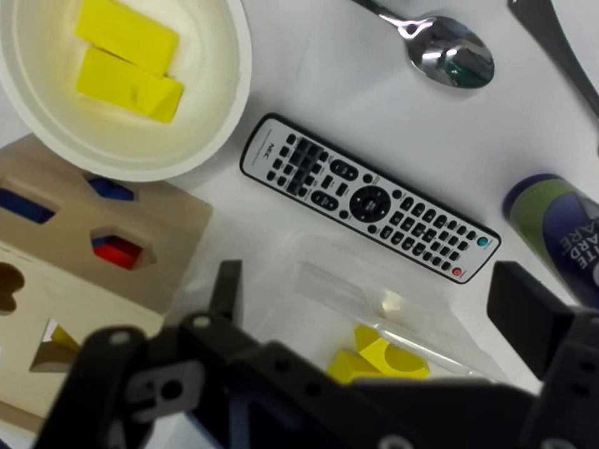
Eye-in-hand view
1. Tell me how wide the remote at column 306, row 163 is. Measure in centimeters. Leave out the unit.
4.8
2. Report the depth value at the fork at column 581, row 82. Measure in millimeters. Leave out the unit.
306
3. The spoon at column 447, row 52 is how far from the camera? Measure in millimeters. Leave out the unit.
290
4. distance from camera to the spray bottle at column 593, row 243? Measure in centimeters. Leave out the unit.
25.4
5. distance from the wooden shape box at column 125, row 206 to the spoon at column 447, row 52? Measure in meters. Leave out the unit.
0.231
